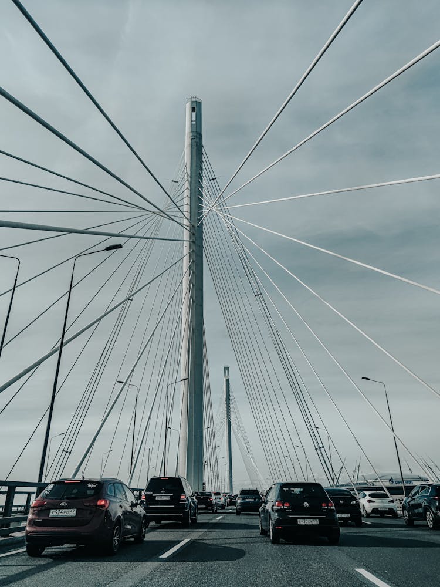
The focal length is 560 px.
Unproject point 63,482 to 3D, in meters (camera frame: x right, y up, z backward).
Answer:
(-2.80, -3.36, -10.03)

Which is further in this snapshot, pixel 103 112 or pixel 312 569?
pixel 103 112

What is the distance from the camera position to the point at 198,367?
96.2ft

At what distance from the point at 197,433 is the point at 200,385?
244 centimetres

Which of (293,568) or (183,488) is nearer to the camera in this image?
(293,568)

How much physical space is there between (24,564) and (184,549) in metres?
3.17

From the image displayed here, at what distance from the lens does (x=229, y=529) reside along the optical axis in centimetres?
1625

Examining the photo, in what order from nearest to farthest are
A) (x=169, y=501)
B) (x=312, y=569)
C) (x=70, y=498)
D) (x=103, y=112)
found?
(x=312, y=569) < (x=70, y=498) < (x=103, y=112) < (x=169, y=501)

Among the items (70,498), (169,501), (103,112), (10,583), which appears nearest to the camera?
(10,583)

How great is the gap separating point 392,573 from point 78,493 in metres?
5.21

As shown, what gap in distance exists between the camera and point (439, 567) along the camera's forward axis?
8.32 m

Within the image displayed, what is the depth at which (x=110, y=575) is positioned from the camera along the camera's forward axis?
7508mm

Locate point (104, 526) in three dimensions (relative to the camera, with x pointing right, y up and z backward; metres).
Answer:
(-1.95, -3.94, -9.52)

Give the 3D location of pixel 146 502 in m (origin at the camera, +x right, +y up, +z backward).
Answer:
(-2.32, -6.60, -17.77)

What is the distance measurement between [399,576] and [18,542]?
26.7 ft

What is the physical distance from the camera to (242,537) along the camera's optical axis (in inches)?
532

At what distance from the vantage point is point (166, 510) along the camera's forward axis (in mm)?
17219

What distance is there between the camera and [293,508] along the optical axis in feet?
40.0

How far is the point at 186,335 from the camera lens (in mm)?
29500

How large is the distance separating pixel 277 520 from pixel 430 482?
8.62m

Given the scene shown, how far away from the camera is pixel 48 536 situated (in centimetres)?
925

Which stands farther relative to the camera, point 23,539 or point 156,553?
point 23,539

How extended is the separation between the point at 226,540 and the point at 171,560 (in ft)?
12.4
